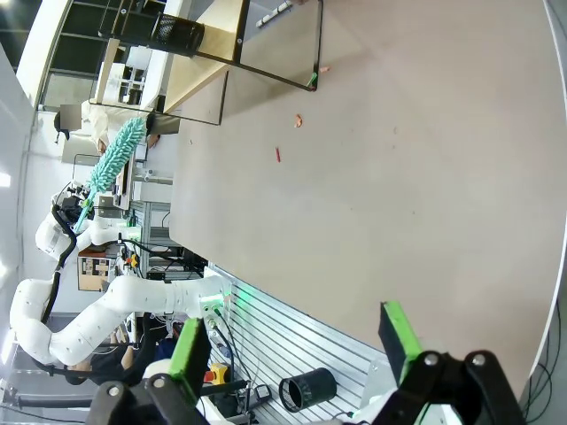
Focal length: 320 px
I want to know how far the point at column 368, row 400 is from the camera. A rough figure will do. Answer in a sentence.
I'd estimate 550 millimeters.
Could you estimate how far the point at column 212, row 106 is from the camera? A rough figure will do. Tell me briefly.
About 903 millimeters.
In this photo, does the point at column 336, row 101 lie less than 300 millimeters from the point the shot was taken from? True or false?
false
Tell me how far into the scene the point at column 124, row 58 sits, measured from the camera. A rough figure will do. Answer in a sentence.
I'd estimate 3391 millimeters.
What distance is the point at column 231, row 188 from the camera at? A rough figure will do. Tell me briefly.
Roughly 756 millimeters.
Find the depth of the point at column 267, row 319. A rough figure will do. Tell me briefly.
Approximately 864 millimeters.
need distance the point at column 306, row 389 to the point at column 267, row 319
A rough figure will do. Tell me briefly.
Straight line: 288 millimeters.
is the point at column 306, row 389 further away than 900 millimeters from cam
True or false?
false
